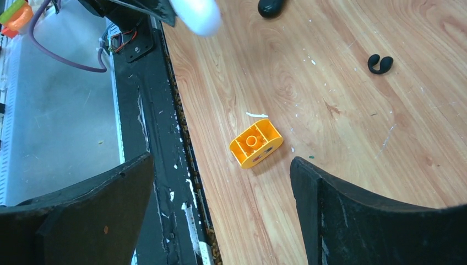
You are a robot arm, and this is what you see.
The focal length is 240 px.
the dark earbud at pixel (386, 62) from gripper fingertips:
249 mm
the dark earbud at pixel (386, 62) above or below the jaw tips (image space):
above
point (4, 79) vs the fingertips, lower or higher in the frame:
higher
